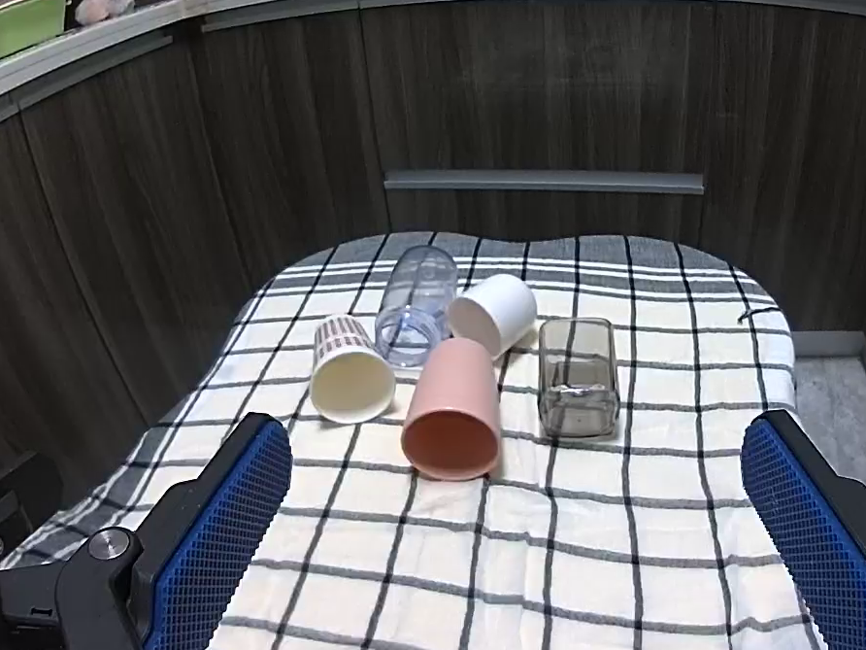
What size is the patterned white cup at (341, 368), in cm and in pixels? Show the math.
Real size ≈ 9.2 cm
Edges: (317, 328), (370, 418)
Apparent size = √((370 - 317)² + (418 - 328)²) = 104 px
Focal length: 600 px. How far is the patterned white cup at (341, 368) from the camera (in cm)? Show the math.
Depth = focal length × real size / apparent size = 600 × 9.2 / 104 = 53.1 cm
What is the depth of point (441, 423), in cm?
45.6
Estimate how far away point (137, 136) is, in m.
0.906
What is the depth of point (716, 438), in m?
0.458
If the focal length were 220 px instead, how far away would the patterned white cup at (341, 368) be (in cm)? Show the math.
Depth = focal length × real size / apparent size = 220 × 9.2 / 104 = 19.5 cm
